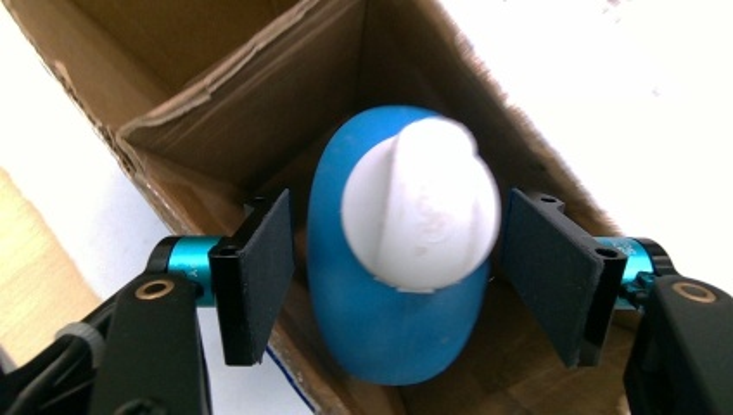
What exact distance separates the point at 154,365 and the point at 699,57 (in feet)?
1.318

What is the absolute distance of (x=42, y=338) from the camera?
0.828ft

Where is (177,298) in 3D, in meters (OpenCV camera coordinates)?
(-0.033, 0.016, 0.066)

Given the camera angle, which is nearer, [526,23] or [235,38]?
[235,38]

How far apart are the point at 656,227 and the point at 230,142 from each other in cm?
30.2

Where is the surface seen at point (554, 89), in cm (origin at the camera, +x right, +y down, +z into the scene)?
(14.3, -9.0, 28.4)

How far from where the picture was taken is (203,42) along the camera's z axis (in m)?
0.241

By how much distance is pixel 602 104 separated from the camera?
0.935 feet

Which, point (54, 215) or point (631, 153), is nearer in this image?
point (54, 215)

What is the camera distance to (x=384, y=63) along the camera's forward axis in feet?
0.527

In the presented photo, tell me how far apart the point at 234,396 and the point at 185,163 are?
0.612 ft

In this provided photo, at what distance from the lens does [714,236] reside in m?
0.280

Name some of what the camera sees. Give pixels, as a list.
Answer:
- white cap (426, 211)

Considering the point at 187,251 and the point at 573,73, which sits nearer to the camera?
the point at 187,251

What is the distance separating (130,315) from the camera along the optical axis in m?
0.061

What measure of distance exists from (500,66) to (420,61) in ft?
0.584

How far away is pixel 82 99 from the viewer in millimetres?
106

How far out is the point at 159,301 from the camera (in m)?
0.065
